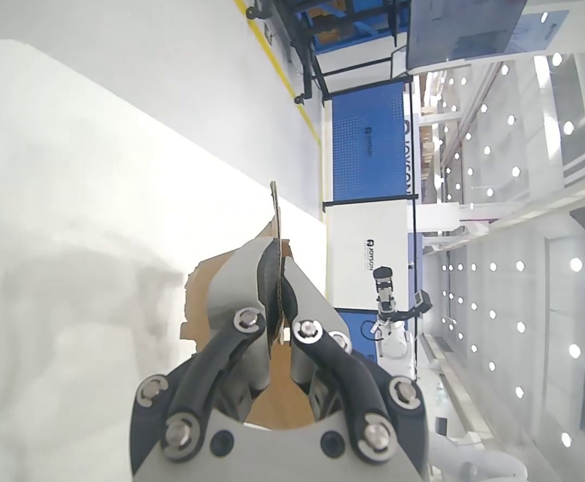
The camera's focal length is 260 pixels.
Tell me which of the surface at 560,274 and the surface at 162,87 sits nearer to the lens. the surface at 162,87
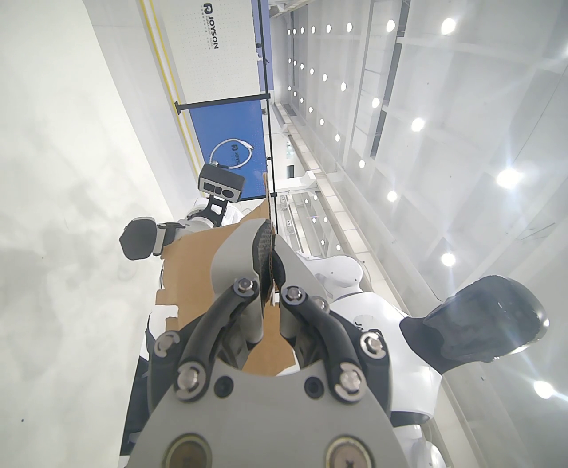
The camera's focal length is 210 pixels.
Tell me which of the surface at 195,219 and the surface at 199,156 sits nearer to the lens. the surface at 195,219
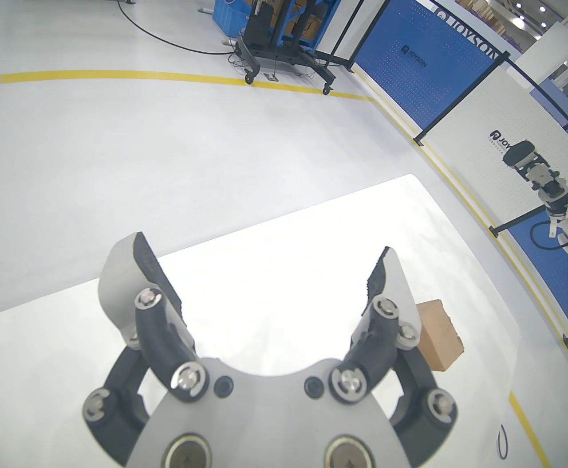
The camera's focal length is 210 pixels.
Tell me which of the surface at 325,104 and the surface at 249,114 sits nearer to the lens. the surface at 249,114
